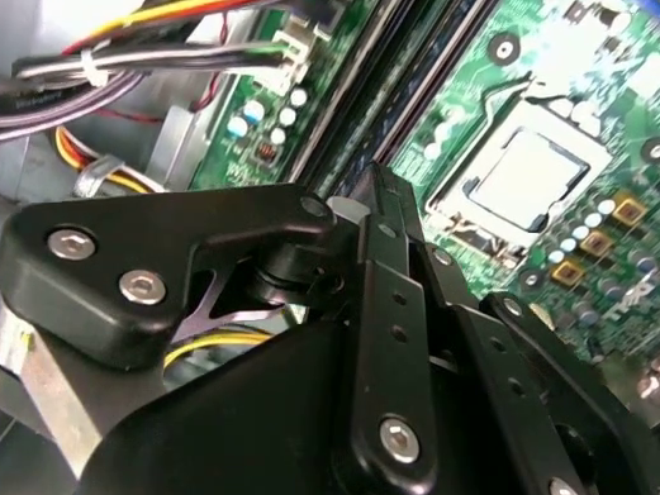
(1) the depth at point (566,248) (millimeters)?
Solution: Its depth is about 211mm.
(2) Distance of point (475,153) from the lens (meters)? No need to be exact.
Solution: About 0.20m from the camera.
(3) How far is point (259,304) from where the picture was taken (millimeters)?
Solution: Point (259,304) sits about 114mm away.
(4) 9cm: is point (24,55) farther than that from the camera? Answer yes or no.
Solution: yes
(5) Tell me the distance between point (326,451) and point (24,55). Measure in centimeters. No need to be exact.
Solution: That's roughly 23cm.
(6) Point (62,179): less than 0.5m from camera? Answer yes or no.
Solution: yes
